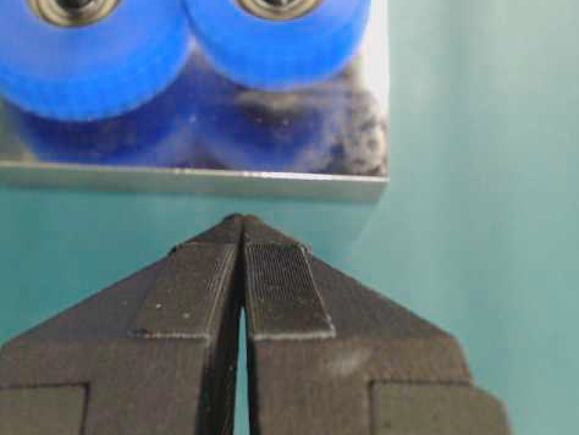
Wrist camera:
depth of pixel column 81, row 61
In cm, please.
24.6 cm

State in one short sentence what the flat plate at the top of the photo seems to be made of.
It seems to be made of shiny metal.

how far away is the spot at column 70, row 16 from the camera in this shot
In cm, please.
25.5 cm

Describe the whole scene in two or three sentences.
Two round blue parts with metallic centres sit side by side on a shiny silver plate at the top of the view. The plate rests on a plain teal surface. A pair of dark gripper jaws, close together, reaches up from the bottom edge towards it.

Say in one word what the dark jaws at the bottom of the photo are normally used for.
Gripping

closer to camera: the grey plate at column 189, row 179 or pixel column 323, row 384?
pixel column 323, row 384

